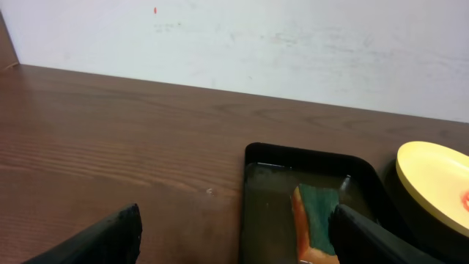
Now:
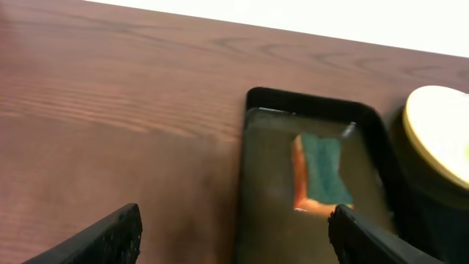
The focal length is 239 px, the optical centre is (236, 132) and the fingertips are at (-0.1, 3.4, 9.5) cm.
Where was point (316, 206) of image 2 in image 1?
[322, 256]
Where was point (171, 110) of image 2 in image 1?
[173, 165]
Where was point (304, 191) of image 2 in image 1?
[307, 240]
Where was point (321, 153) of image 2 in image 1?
[320, 202]
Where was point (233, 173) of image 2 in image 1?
[234, 226]
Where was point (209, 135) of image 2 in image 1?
[210, 189]
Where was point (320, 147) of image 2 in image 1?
[319, 196]
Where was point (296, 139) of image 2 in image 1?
[295, 191]
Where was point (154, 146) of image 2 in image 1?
[156, 199]
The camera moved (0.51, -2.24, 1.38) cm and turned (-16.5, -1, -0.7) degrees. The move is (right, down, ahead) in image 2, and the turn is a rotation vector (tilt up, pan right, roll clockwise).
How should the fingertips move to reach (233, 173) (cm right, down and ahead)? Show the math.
Match in image 1: (234, 226)
Lens distortion: small
Without the rotation = (234, 226) rotated by (16.5, 1, 0.7) degrees = (238, 153)
Parallax in y = 153 − 173 = -20 px
Pixels from centre = 153 − 132 = 21 px
Depth = (focal length × move down − pixels from centre × move ahead) ÷ parallax = (239 × (-2.24) − 21 × 1.38) ÷ (-20) = (-535.36 − 28.98) ÷ (-20) = -564.34 ÷ (-20) = 28.2 cm
Right of the camera = (x − centre x) × depth ÷ focal length = (233 − 236) × 28.2 ÷ 239 = -0.4 cm
Down from the camera = (y − centre y) × depth ÷ focal length = (173 − 132) × 28.2 ÷ 239 = 4.8 cm
From the fingertips = (right, down, depth) − fingertips = (-0.4, 4.8, 28.2) − (-0.1, 3.4, 9.5) = (-0.3, 1.4, 18.7) cm
Between the fingers? no
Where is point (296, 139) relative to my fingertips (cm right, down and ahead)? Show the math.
Match in image 1: (295, 191)
Lens distortion: small
Without the rotation = (295, 191) rotated by (16.5, 1, 0.7) degrees = (297, 122)
Parallax in y = 122 − 139 = -17 px
Pixels from centre = 122 − 132 = -10 px
Depth = (focal length × move down − pixels from centre × move ahead) ÷ parallax = (239 × (-2.24) − (-10) × 1.38) ÷ (-17) = (-535.36 − (-13.8)) ÷ (-17) = -521.56 ÷ (-17) = 30.7 cm
Right of the camera = (x − centre x) × depth ÷ focal length = (296 − 236) × 30.7 ÷ 239 = 7.7 cm
Down from the camera = (y − centre y) × depth ÷ focal length = (139 − 132) × 30.7 ÷ 239 = 0.9 cm
From the fingertips = (right, down, depth) − fingertips = (7.7, 0.9, 30.7) − (-0.1, 3.4, 9.5) = (7.8, -2.5, 21.2) cm
Between the fingers? no
